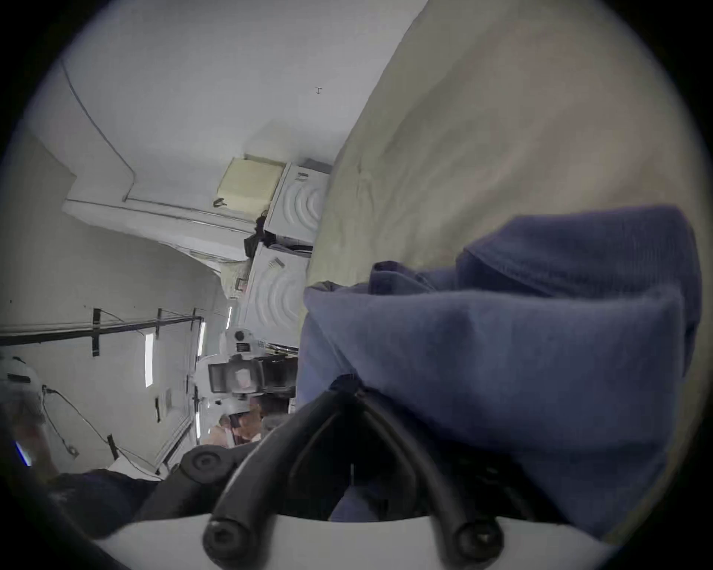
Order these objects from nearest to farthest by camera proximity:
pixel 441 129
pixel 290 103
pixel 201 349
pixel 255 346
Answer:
pixel 441 129, pixel 255 346, pixel 290 103, pixel 201 349

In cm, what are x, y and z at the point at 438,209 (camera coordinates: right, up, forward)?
(4.7, 4.3, 11.0)

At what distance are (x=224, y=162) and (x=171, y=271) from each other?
18.077ft

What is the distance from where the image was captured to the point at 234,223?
6.411ft

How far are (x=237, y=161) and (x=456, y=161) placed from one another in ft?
6.023

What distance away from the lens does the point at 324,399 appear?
0.256 ft

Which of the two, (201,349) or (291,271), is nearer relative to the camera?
(291,271)

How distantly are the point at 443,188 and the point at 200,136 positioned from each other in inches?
78.35

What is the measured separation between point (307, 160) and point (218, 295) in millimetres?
5635

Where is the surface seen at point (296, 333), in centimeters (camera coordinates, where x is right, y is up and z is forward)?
(-35.6, -28.8, 120.8)

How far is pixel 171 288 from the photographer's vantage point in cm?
474.2

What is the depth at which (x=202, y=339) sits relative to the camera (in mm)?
5142

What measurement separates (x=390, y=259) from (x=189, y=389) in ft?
26.083

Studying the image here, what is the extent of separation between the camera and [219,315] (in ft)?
17.767

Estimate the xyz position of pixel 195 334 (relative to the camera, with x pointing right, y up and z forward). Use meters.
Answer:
(-5.007, -1.509, 5.204)

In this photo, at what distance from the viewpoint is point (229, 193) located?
4.226 ft

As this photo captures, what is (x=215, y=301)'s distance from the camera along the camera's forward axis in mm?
5393

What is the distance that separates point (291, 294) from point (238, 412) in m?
1.013

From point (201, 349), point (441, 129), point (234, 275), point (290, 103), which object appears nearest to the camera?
point (441, 129)

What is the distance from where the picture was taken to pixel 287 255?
125.0 cm

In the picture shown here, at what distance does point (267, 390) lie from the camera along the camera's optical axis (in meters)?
0.242

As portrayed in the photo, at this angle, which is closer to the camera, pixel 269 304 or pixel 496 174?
pixel 496 174

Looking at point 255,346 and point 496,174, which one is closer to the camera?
point 496,174
